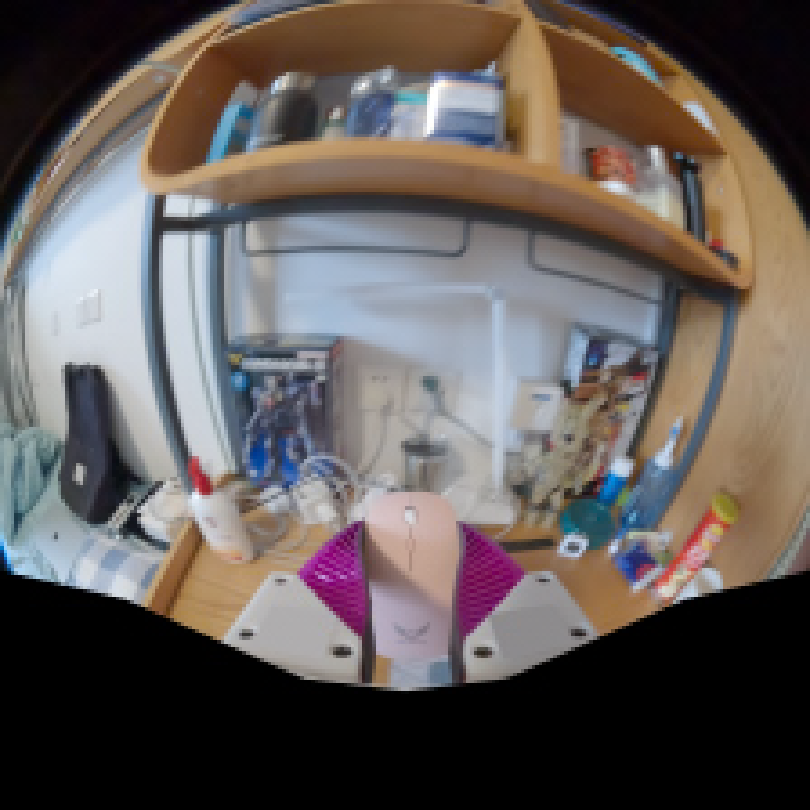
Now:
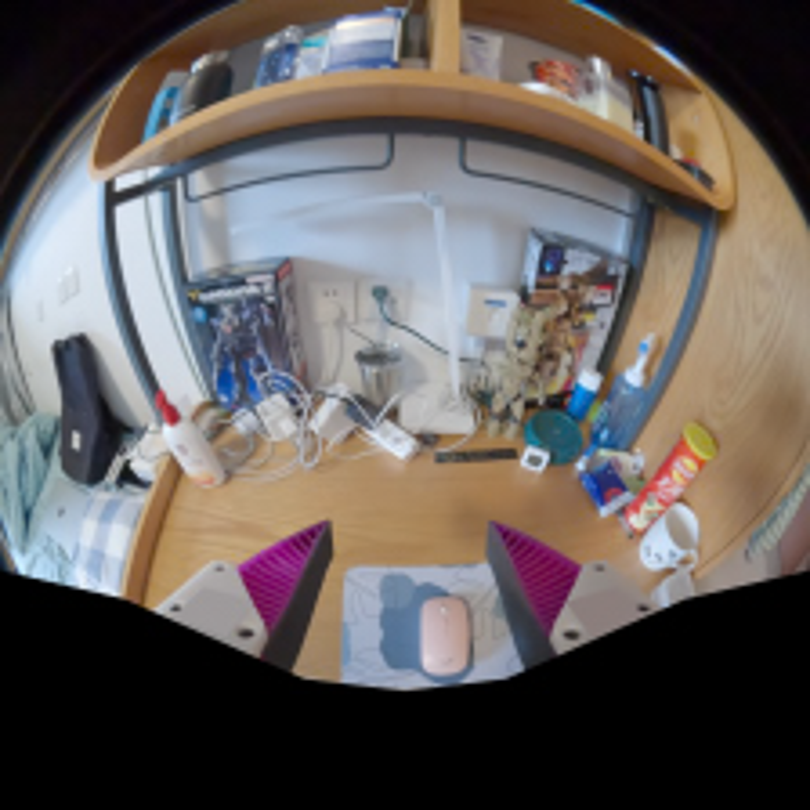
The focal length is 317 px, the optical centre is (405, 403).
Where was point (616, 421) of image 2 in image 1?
[645, 503]
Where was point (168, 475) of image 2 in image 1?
[187, 542]
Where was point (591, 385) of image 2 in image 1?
[622, 471]
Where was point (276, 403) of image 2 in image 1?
[316, 486]
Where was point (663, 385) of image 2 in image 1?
[689, 463]
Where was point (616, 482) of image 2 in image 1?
[646, 559]
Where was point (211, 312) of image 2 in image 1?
[253, 381]
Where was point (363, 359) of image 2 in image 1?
[409, 449]
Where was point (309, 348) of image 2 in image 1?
[349, 435]
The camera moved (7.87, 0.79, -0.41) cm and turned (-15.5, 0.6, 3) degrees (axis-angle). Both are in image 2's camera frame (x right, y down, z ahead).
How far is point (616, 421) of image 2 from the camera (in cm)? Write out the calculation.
Same point in image 1: (645, 503)
Lens distortion: too large to triangulate
Estimated depth ≈ 53.6 cm
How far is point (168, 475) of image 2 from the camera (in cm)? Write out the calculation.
Same point in image 1: (187, 542)
Lens distortion: too large to triangulate
Estimated depth ≈ 46.4 cm
